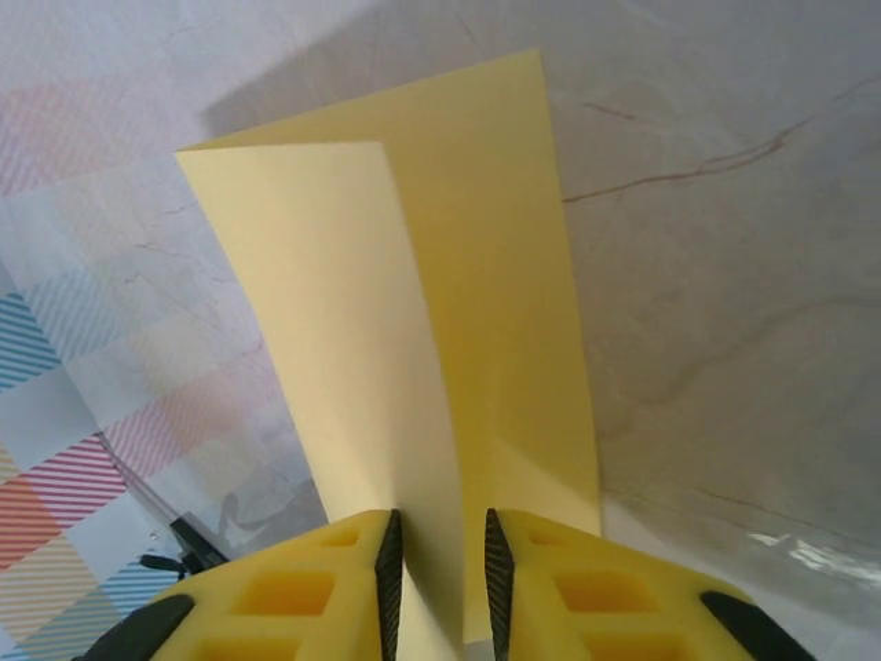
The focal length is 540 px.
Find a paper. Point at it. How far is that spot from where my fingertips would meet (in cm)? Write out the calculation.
Where the fingertips would meet: pixel (442, 536), depth ~ 9.3 cm
Paper: pixel (402, 265), depth ~ 8.2 cm
Forward = object depth - fingertip depth = 8.2 - 9.3 = -1.1 cm
Right of the fingertips ~ -0.6 cm
Down from the fingertips ~ -4.5 cm
Distance = sqrt(forward**2 + right**2 + down**2) = sqrt((-1.1)**2 + (-0.6)**2 + (-4.5)**2) = 4.7 cm
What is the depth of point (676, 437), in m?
0.08
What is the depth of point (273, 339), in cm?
14.7
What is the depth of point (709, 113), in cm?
5.8
